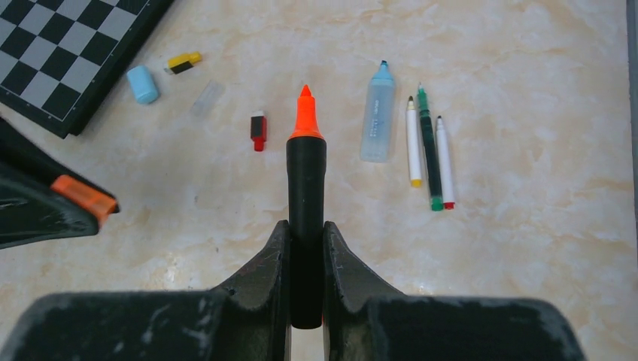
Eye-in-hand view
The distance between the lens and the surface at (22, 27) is 38.8 cm.
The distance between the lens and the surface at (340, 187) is 30.0 cm.
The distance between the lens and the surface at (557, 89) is 29.3 cm.
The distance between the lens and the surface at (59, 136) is 34.0 cm.
